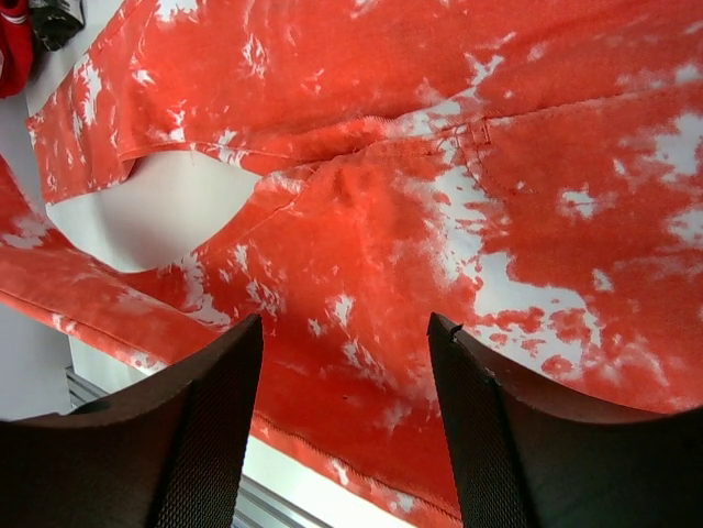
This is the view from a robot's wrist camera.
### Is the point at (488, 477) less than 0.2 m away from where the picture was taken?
yes

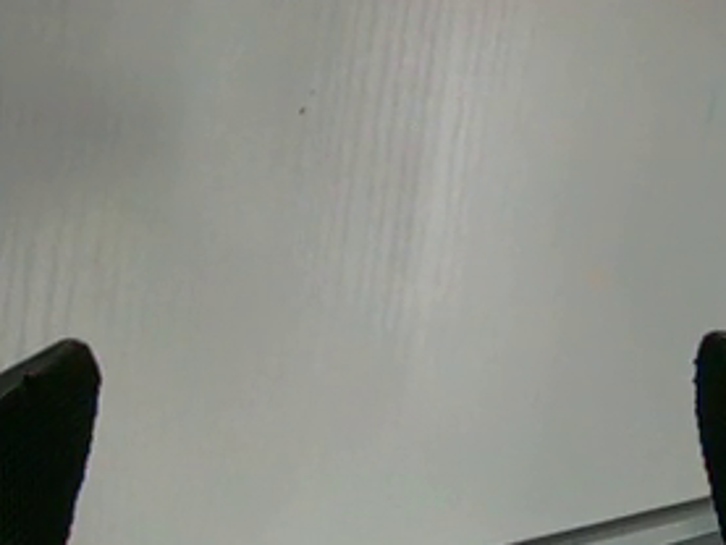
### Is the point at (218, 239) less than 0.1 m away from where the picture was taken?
no

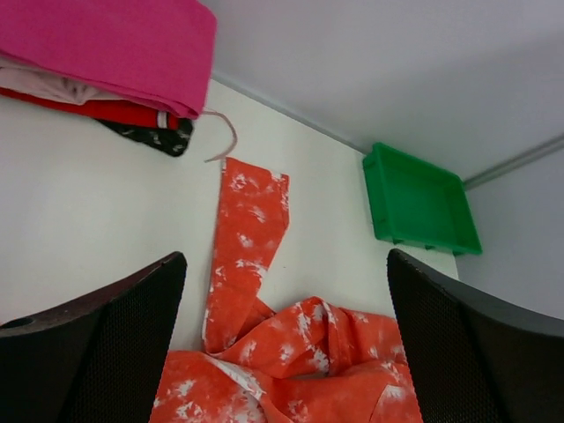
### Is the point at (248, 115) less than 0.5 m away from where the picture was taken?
no

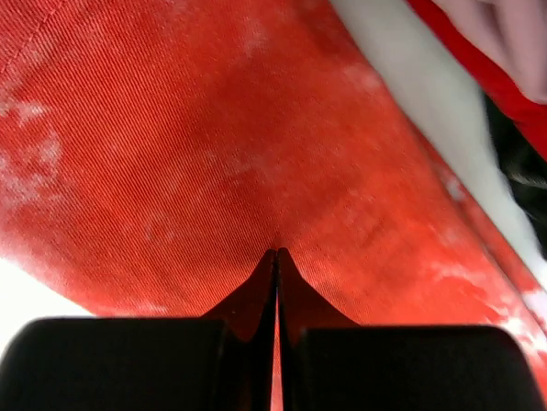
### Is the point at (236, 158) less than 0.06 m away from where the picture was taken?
no

